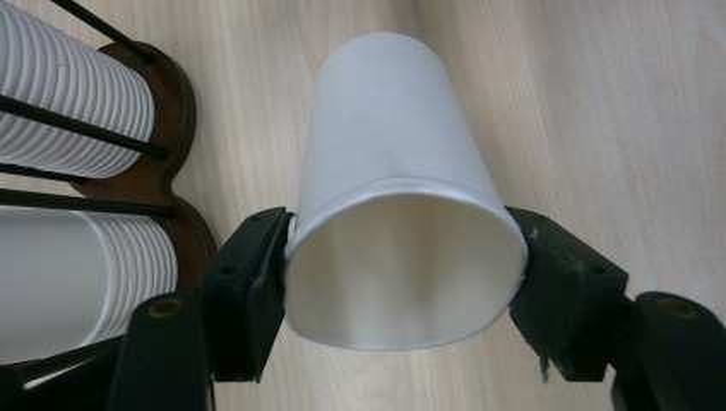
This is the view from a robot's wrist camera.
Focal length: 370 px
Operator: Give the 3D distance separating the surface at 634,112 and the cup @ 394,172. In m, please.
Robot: 0.174 m.
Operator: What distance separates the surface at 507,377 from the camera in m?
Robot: 0.182 m.
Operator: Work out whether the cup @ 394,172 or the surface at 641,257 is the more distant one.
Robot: The surface at 641,257.
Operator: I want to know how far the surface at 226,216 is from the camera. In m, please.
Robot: 0.224 m.
